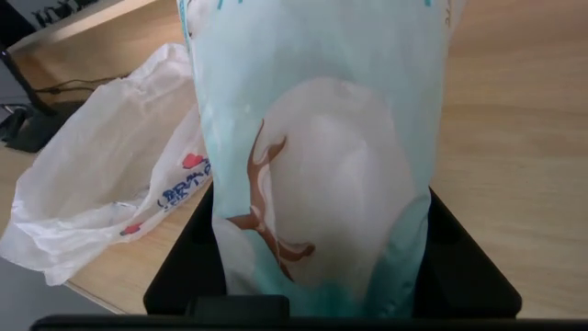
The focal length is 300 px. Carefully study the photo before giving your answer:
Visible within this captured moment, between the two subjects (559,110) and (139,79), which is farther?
(139,79)

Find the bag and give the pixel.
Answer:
(101,203)

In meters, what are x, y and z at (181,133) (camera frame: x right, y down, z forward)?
(-0.108, -0.030, 0.292)

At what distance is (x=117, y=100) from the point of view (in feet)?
1.399

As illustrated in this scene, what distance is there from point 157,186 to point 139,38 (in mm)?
554

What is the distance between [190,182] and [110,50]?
66.3 centimetres

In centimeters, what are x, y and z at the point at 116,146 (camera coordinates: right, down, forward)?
(-25.9, -2.7, 43.9)

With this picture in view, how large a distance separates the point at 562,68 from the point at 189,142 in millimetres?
330

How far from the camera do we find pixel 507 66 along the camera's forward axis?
27.0 centimetres

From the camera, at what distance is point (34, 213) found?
0.348 metres

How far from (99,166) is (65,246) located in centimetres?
13.6

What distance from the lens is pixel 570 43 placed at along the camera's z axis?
26.0 centimetres

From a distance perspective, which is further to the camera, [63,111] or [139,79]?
[63,111]

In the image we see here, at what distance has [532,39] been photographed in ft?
0.918

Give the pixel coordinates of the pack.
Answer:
(322, 137)

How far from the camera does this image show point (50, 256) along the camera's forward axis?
0.318 metres

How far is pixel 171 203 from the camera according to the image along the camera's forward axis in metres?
0.305

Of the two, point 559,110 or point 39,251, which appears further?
point 39,251

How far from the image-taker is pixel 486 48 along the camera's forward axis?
297 mm
